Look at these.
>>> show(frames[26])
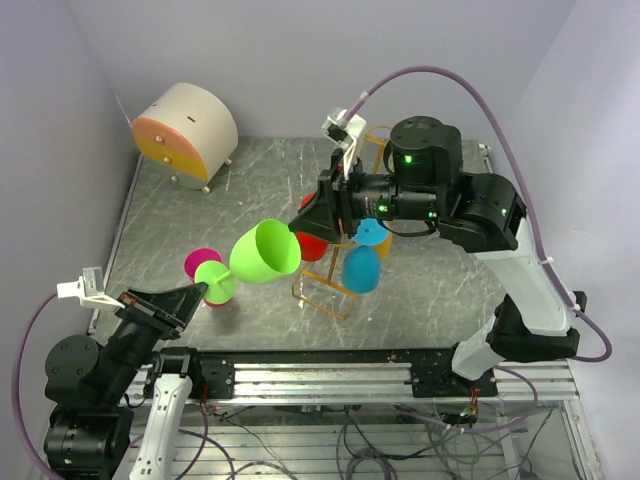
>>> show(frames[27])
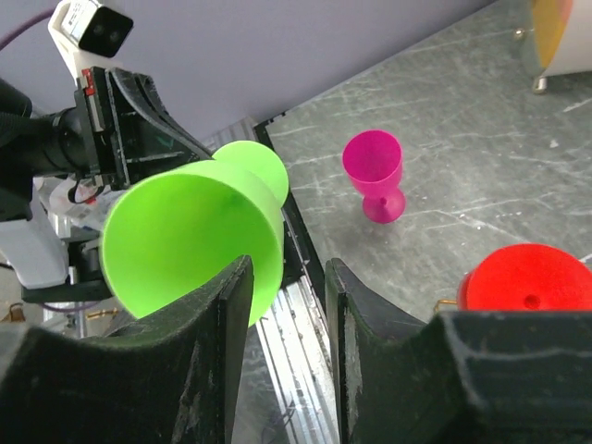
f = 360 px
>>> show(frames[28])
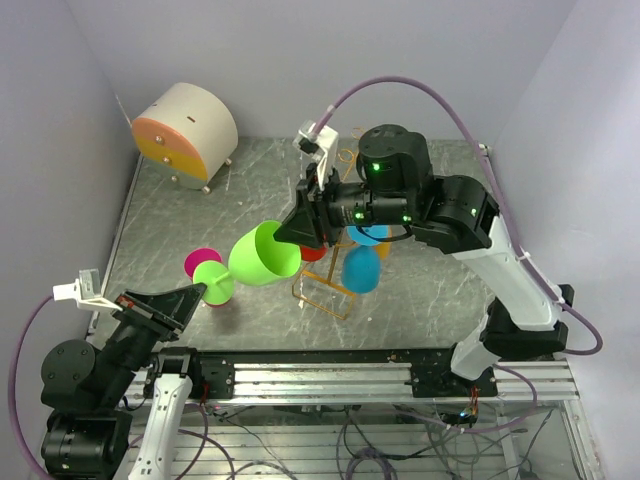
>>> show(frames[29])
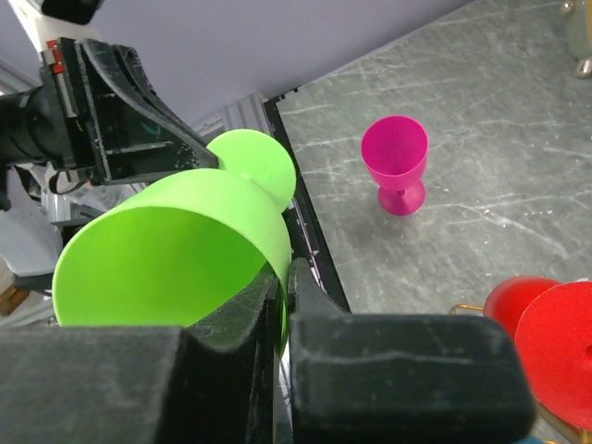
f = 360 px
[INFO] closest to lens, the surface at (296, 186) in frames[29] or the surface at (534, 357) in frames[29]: The surface at (534, 357) in frames[29]
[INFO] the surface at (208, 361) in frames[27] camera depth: 8.4 cm
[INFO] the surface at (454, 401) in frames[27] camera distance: 3.4 cm
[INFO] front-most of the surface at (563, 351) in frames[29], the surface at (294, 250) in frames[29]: The surface at (563, 351) in frames[29]
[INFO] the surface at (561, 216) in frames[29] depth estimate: 51.3 cm
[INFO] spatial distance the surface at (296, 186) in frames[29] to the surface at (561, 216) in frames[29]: 41.2 cm
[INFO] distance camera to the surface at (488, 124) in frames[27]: 63.7 cm
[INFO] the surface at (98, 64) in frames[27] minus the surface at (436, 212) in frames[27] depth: -30.8 cm
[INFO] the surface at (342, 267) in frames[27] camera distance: 12.8 cm
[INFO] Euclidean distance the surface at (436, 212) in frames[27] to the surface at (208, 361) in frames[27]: 58.4 cm
